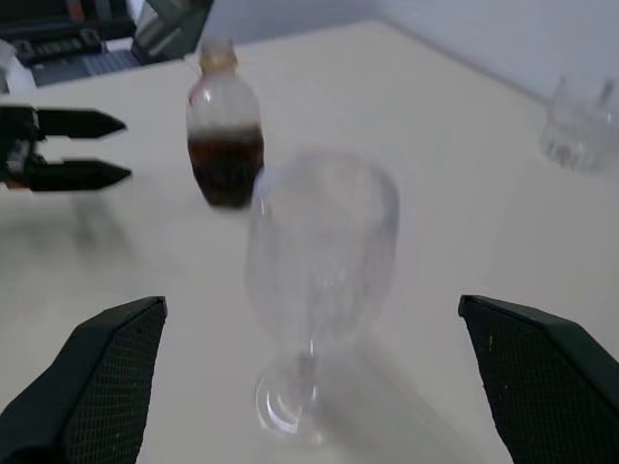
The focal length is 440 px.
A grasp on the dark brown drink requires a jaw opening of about 2.5 inches.
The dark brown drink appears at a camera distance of 15.4 inches.
